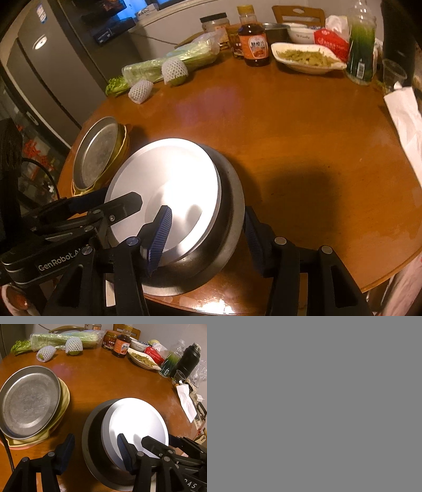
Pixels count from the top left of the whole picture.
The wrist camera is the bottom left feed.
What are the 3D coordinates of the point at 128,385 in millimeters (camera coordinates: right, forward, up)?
(72, 262, 65)

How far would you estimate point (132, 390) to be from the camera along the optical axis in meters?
0.253

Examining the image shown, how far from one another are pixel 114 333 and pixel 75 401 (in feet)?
1.158

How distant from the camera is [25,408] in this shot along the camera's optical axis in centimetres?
12.2

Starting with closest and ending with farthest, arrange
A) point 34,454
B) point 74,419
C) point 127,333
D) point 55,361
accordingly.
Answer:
point 34,454, point 74,419, point 55,361, point 127,333

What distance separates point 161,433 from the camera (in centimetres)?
13.0

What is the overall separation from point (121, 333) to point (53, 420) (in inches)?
19.06

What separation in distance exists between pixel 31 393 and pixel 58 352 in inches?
9.60

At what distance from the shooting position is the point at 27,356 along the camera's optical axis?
0.245m

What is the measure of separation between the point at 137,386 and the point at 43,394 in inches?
9.97

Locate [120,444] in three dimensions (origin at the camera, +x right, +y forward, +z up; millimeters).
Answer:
(20, 107, -44)

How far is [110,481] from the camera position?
0.282 ft

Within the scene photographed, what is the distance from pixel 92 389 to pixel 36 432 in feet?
0.499

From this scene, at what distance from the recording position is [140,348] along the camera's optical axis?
443 millimetres

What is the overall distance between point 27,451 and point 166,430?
0.234m

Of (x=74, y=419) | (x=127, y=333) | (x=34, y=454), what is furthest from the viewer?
(x=127, y=333)

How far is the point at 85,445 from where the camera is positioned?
0.104 metres

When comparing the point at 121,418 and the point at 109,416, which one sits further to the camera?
the point at 121,418

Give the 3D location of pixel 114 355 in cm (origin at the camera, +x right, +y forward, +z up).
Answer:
(5.3, 36.0, 22.3)

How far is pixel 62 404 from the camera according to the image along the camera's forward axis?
0.129 meters

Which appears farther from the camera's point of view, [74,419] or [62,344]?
[62,344]

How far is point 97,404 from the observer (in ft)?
0.649

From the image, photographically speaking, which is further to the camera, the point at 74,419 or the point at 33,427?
the point at 74,419
